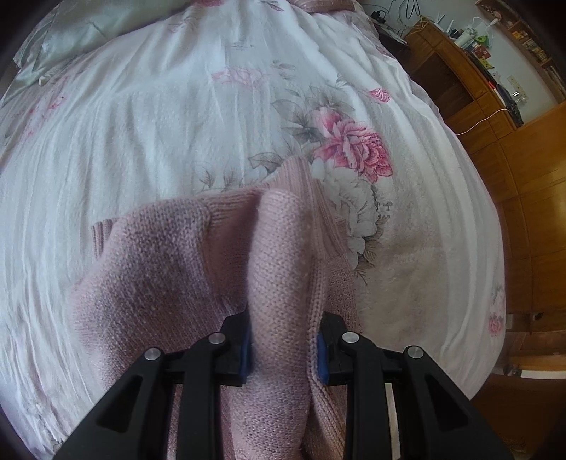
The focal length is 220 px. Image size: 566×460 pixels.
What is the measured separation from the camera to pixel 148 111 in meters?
0.189

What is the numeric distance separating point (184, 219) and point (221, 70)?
271 millimetres

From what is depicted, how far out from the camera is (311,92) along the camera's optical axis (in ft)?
0.831

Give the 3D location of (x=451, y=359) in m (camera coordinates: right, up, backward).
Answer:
(0.299, -0.213, -0.253)

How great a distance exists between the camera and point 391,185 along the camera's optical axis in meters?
0.254

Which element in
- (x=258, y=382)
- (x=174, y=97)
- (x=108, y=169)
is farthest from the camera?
(x=174, y=97)

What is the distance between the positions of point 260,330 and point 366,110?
0.335 metres

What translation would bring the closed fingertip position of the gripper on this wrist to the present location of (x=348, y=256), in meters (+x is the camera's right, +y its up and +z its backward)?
(0.070, 0.017, -0.091)

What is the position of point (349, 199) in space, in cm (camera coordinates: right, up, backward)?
(7.4, 4.6, -23.2)

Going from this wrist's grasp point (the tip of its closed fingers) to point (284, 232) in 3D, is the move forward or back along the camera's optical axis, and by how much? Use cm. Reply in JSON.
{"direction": "back", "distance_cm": 3.8}

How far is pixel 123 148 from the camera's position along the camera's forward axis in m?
0.178

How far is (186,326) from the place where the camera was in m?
0.102

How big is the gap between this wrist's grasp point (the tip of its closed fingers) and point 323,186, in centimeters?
13.7

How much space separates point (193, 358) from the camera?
0.065m

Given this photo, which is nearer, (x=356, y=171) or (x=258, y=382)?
(x=258, y=382)

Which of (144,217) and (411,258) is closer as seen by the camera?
(144,217)

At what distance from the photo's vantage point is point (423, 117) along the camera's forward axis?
13.15 inches

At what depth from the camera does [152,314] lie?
87mm

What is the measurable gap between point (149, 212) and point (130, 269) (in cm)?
2.7

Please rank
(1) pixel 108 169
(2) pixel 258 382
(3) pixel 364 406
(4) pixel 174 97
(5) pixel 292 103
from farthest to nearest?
(5) pixel 292 103, (4) pixel 174 97, (1) pixel 108 169, (2) pixel 258 382, (3) pixel 364 406

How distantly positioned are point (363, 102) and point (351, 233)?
0.226 m

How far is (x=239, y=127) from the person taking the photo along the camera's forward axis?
21.4 centimetres

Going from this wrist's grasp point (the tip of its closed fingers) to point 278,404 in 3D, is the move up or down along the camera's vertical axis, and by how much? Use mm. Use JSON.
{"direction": "down", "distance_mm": 38}

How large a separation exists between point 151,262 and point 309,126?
23.3 centimetres

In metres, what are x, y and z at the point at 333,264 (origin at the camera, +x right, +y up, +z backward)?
(0.047, -0.023, -0.196)

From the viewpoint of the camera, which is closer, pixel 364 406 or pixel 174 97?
pixel 364 406

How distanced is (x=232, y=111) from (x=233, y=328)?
229 millimetres
